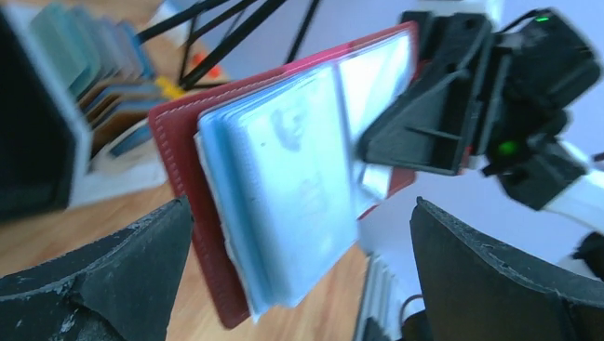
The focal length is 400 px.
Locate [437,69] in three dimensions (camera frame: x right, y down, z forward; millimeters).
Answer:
(79, -59, 232)

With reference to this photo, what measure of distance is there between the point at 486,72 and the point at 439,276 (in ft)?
0.599

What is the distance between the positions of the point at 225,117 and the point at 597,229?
416 millimetres

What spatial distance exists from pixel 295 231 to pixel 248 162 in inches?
1.67

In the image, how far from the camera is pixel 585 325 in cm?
5.8

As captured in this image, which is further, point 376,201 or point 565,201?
point 565,201

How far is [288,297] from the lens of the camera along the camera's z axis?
18.6 cm

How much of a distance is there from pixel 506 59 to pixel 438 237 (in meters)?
0.181

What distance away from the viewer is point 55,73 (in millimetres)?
341

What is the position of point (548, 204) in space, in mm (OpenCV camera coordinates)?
(227, 32, 367)

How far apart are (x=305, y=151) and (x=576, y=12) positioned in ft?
2.324

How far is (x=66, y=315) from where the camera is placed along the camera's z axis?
0.228 feet

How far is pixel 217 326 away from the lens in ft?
1.457

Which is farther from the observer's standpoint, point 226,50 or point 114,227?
point 226,50

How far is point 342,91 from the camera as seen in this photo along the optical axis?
0.186 meters

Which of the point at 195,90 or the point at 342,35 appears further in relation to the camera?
the point at 342,35

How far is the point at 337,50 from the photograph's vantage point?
0.608 feet

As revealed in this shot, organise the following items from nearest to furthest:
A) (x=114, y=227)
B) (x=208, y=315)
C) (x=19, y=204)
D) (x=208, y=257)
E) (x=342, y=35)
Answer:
(x=208, y=257), (x=19, y=204), (x=114, y=227), (x=208, y=315), (x=342, y=35)

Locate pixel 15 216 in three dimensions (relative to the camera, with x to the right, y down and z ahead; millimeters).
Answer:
(-217, 35, 304)

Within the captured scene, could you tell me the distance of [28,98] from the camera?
1.091 ft

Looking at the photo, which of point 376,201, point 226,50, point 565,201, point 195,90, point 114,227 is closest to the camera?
point 376,201

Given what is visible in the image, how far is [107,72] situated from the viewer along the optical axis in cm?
35.7

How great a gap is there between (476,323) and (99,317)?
0.082 metres
